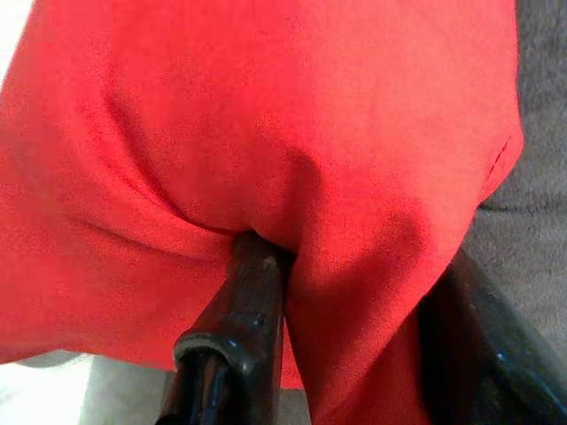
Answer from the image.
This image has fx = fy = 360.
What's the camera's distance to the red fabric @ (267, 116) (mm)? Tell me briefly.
Seen from the camera, the red fabric @ (267, 116) lies at a depth of 64 millimeters.

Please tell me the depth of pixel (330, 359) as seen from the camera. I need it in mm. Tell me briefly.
Pixel (330, 359) lies at roughly 69 millimeters from the camera.

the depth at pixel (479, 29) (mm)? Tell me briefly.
Relative to the camera, pixel (479, 29) sits at a depth of 70 millimeters.

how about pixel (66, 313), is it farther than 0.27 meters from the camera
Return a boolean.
False

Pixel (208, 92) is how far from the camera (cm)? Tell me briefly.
From the lens, pixel (208, 92) is about 7.3 centimeters away.

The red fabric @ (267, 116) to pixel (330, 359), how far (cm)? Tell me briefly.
The real-world distance between the red fabric @ (267, 116) and pixel (330, 359) is approximately 4.8 centimeters.

